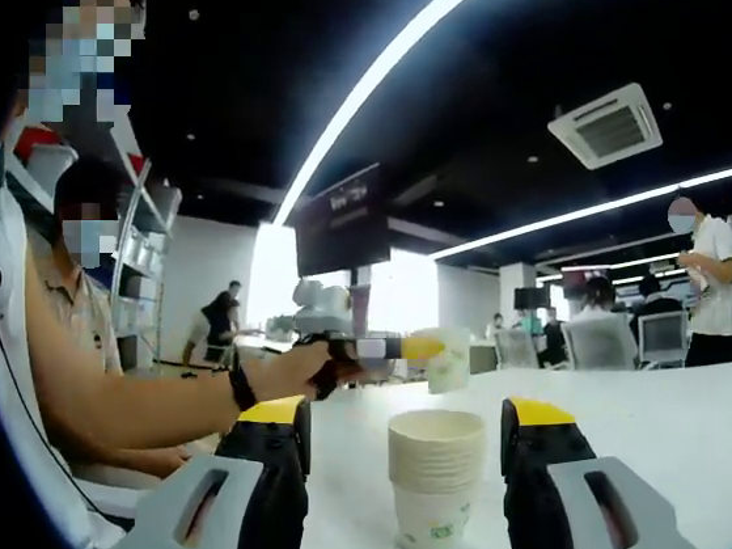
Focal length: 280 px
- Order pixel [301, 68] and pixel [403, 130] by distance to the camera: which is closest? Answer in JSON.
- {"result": "pixel [301, 68]"}
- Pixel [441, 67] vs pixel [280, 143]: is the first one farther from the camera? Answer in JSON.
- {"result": false}
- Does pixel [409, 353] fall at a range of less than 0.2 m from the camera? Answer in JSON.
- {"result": false}
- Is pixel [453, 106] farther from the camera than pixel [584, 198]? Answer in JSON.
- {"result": false}
